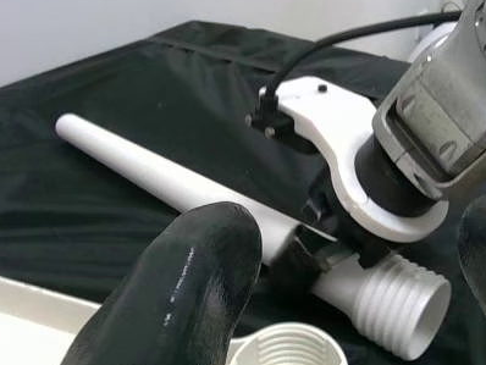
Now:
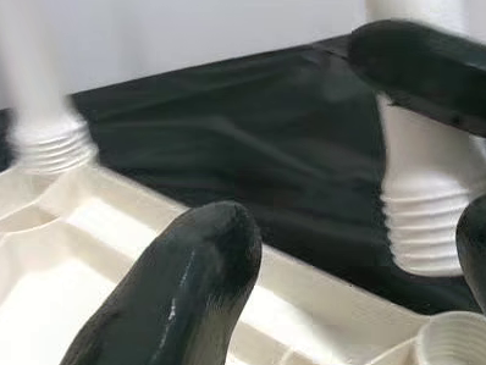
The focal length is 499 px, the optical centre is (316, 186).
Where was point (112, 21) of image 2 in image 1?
out of view
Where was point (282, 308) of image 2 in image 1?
hidden
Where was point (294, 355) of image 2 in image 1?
out of view
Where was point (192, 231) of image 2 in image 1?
on the gripper
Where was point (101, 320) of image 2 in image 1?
on the gripper
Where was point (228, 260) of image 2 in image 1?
on the gripper
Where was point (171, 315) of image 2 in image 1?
on the gripper
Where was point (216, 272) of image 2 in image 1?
on the gripper
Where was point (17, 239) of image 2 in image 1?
out of view
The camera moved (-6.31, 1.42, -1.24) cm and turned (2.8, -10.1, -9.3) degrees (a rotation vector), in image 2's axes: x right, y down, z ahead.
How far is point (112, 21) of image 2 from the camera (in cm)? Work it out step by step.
Same point in image 1: out of view, so can't triangulate
Depth ≈ 49.6 cm
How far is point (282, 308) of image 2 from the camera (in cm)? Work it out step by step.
Same point in image 1: hidden, so can't triangulate
Depth ≈ 26.7 cm
